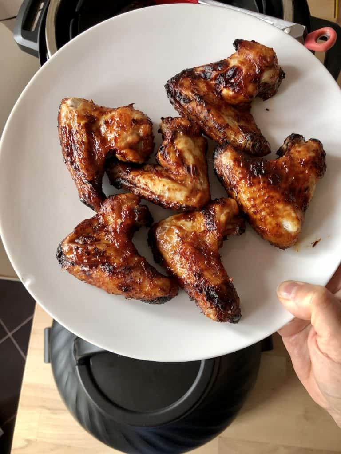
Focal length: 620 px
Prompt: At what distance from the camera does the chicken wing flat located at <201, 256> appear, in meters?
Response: About 0.471 m

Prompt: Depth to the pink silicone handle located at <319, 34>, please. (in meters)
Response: About 0.518 m

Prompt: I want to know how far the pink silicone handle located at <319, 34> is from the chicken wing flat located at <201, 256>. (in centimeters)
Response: About 21.4 cm

